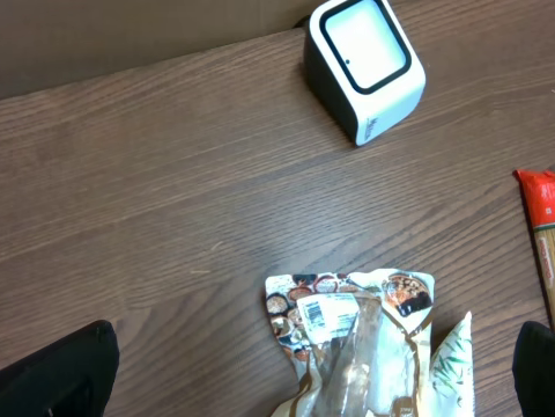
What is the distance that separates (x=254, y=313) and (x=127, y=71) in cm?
29.4

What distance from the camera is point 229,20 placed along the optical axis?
16.07 inches

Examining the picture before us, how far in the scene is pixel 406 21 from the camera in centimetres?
45.0

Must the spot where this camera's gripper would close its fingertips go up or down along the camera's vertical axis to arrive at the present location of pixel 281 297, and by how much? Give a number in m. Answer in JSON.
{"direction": "down", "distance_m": 0.041}

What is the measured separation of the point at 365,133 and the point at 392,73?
2.45 inches

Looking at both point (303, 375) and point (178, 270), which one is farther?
point (178, 270)

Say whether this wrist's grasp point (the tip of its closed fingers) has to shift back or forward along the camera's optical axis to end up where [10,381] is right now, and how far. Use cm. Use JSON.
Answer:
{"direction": "back", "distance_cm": 3.0}

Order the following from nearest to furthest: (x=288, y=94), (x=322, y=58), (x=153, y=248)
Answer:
(x=322, y=58) < (x=153, y=248) < (x=288, y=94)

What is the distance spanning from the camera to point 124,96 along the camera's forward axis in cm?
41.5

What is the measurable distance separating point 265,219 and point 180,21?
0.724ft

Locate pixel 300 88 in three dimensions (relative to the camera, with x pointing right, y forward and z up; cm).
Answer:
(2.6, 42.1, 13.4)

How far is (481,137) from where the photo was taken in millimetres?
407

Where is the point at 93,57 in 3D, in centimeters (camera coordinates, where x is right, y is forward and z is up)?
(-19.0, 40.5, 15.6)

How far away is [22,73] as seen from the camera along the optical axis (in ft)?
1.309

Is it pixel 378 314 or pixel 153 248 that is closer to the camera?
pixel 378 314

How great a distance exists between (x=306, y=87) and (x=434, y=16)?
196 millimetres

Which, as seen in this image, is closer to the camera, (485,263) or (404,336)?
(404,336)

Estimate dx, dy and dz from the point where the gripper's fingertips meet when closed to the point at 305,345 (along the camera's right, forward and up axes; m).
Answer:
(0.017, 0.223, -0.082)

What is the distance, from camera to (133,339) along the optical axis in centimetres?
34.6

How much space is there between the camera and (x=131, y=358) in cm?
34.2

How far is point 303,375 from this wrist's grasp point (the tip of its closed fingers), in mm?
264

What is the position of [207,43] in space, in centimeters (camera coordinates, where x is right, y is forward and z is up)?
(-7.7, 42.8, 18.4)

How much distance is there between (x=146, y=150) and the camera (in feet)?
1.306

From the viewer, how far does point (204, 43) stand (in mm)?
427

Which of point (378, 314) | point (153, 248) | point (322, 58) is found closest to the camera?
point (378, 314)

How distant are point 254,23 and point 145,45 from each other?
120mm

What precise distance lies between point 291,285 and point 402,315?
102mm
